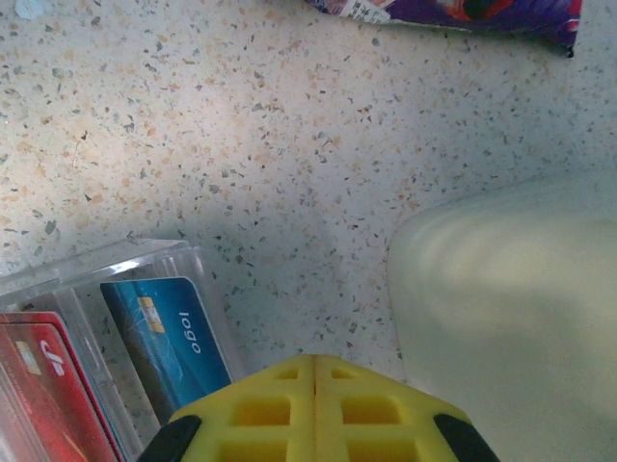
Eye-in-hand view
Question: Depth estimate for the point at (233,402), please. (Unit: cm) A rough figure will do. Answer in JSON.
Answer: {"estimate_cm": 7}

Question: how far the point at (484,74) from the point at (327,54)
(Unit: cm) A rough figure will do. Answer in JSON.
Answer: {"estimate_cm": 7}

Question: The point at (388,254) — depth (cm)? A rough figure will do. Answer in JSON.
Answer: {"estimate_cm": 17}

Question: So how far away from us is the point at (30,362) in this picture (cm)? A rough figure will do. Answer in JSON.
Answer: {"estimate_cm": 10}

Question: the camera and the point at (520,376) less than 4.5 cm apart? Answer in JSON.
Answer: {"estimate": false}

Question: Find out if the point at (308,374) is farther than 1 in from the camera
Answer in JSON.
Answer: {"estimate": true}

